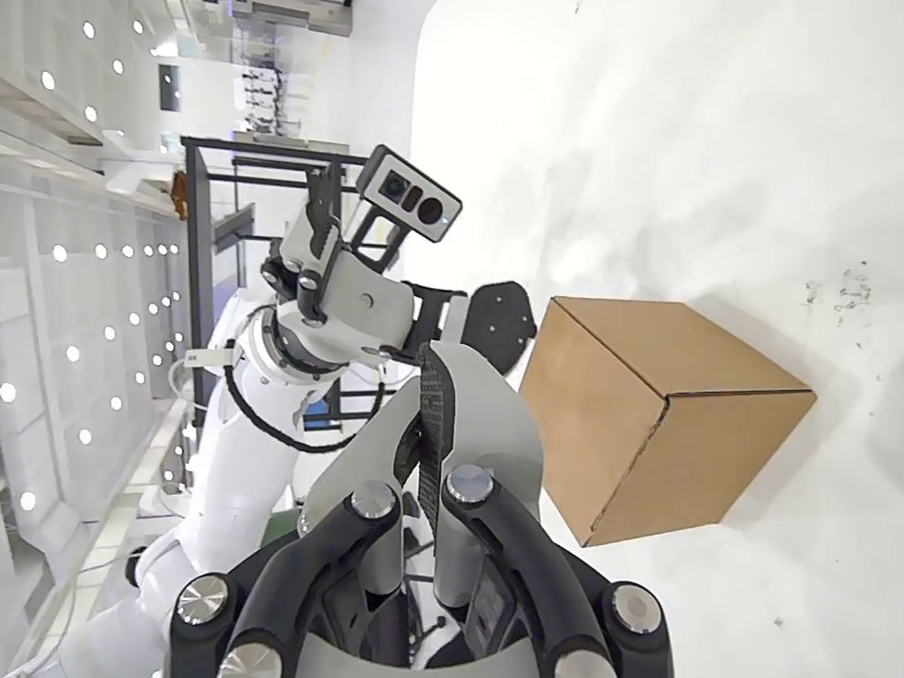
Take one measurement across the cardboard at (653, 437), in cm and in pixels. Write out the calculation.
Real size ≈ 11.4 cm
Opposite edges: (531, 355), (738, 494)
Size in pixels = √((738 - 531)² + (494 - 355)²) = 249 px
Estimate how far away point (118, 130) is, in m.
4.545
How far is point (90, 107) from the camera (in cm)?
433.6
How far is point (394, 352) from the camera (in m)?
0.255
